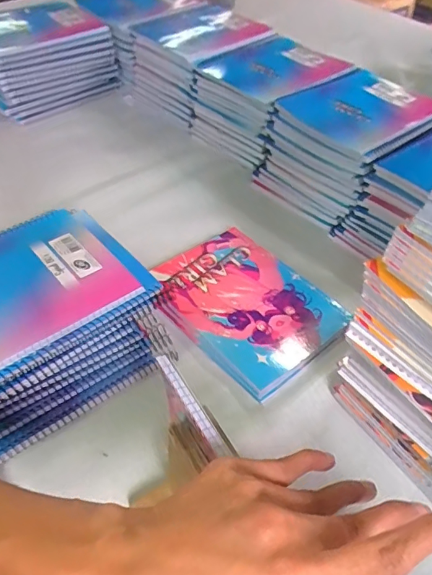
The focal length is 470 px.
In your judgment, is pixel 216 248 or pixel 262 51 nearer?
pixel 216 248

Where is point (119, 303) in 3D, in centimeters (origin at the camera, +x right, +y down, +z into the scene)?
(-8.6, 1.4, 41.7)

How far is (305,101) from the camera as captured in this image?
0.66m

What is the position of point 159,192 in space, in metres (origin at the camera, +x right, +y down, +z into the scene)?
(-0.085, -0.142, 0.702)

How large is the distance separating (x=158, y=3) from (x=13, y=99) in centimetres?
32.4

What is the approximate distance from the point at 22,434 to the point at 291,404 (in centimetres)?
25.1

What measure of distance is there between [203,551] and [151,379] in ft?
0.91

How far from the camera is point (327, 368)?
480mm

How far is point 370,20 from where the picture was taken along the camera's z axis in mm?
1242

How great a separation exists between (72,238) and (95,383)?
0.14 meters

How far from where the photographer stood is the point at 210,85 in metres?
0.74

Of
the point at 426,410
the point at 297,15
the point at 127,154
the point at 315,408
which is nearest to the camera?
the point at 426,410

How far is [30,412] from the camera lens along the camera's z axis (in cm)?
41.9

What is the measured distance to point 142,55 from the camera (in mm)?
832

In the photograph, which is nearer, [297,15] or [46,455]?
[46,455]

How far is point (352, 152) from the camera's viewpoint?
57.8cm

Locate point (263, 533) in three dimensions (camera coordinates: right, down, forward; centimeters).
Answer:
(2.0, 10.3, 19.4)

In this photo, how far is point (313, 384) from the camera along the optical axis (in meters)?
0.47

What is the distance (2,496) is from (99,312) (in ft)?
0.61

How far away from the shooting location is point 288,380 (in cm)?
47.4

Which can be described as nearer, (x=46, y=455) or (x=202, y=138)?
(x=46, y=455)

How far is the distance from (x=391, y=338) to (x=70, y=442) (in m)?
0.29

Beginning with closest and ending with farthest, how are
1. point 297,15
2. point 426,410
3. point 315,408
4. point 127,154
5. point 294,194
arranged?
point 426,410
point 315,408
point 294,194
point 127,154
point 297,15
